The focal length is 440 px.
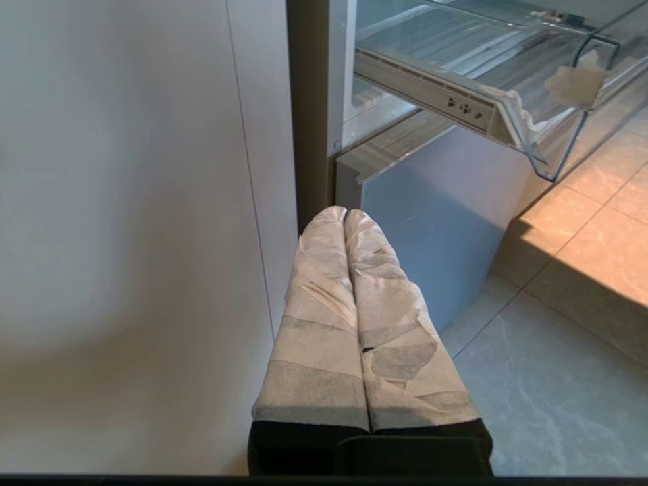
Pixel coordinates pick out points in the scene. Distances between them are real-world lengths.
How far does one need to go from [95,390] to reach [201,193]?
27.0cm

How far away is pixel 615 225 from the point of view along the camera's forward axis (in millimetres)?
1584

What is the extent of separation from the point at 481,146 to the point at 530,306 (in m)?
0.805

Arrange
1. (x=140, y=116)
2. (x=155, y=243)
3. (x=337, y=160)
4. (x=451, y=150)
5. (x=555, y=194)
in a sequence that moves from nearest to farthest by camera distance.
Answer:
(x=140, y=116) < (x=155, y=243) < (x=337, y=160) < (x=451, y=150) < (x=555, y=194)

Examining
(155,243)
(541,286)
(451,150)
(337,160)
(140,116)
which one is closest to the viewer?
(140,116)

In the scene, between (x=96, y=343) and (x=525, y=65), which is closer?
(x=96, y=343)

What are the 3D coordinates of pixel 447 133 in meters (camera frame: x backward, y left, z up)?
(-0.617, -0.168, 0.150)

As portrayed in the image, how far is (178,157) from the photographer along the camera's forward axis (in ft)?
1.366

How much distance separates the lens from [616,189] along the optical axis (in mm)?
1706

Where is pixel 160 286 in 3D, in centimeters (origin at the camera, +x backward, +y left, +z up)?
(-49.2, 18.7, -4.9)

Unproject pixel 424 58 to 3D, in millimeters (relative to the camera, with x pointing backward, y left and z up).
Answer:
(-613, -136, 252)

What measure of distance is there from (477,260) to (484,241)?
6.4 cm

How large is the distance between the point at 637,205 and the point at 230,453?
1630mm

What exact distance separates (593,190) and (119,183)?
5.844 feet

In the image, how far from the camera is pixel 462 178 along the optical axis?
0.744 m

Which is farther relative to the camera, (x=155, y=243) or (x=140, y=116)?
(x=155, y=243)

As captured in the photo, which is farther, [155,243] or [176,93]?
[155,243]

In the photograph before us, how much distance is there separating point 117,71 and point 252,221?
25.1 cm

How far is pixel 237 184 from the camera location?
1.622 ft

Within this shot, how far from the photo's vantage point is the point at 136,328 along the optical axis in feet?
1.642

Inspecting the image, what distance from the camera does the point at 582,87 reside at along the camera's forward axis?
38.0 cm

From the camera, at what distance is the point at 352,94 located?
539 mm

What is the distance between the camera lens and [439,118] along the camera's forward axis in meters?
0.631
